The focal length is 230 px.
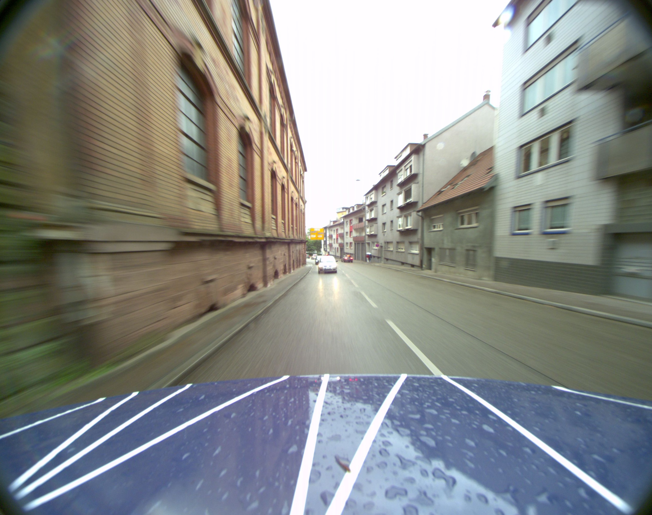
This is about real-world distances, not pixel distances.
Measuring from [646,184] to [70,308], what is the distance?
12.9 m

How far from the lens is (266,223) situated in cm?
1119

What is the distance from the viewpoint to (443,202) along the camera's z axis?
16.6m

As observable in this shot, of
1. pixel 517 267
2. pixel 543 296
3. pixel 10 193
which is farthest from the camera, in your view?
pixel 517 267

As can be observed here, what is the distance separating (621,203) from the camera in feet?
23.3

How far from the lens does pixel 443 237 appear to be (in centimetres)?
1772

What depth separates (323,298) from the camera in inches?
365

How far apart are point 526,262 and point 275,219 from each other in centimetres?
1311

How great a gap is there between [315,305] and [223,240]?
3595 millimetres

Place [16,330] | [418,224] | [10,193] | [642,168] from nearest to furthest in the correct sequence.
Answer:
[16,330], [10,193], [642,168], [418,224]

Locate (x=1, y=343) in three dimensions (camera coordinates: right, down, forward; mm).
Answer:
(-3318, 850, 2334)

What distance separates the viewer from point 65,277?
8.71ft

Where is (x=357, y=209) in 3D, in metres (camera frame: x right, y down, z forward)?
(6.66, -11.33, 51.35)

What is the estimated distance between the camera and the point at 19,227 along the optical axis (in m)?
2.67

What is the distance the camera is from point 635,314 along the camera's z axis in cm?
610

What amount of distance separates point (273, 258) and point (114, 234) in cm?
1023

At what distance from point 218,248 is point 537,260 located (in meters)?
12.4

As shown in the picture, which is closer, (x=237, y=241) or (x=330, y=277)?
(x=237, y=241)

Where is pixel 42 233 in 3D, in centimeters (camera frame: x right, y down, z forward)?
(-337, -31, 271)

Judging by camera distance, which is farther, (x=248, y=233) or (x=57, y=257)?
(x=248, y=233)

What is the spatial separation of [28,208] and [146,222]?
1160 mm

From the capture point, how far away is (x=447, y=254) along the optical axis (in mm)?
17159

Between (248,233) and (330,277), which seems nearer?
(248,233)
